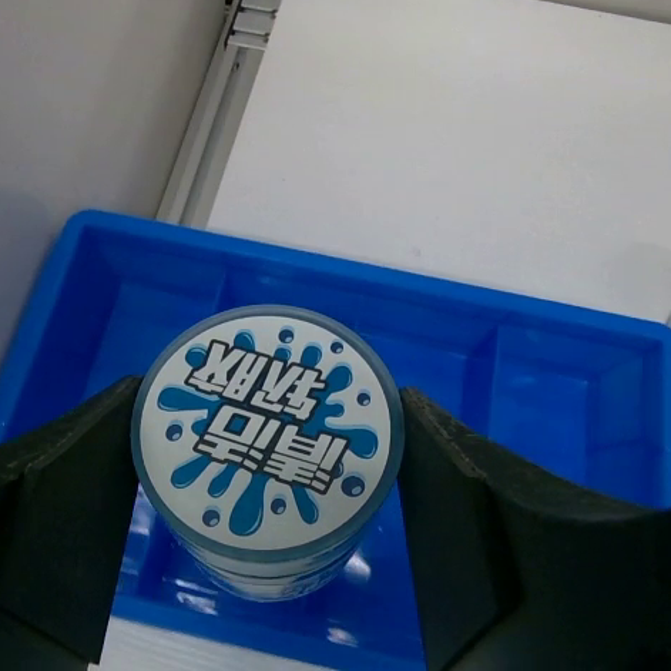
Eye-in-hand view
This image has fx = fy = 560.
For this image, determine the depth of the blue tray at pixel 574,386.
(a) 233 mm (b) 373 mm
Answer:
(b) 373 mm
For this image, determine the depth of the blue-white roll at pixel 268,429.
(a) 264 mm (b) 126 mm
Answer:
(b) 126 mm
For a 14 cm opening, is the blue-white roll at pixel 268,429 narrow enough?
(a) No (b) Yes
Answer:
(b) Yes
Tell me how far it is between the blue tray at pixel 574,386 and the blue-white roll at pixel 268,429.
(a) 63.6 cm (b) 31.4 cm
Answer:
(b) 31.4 cm
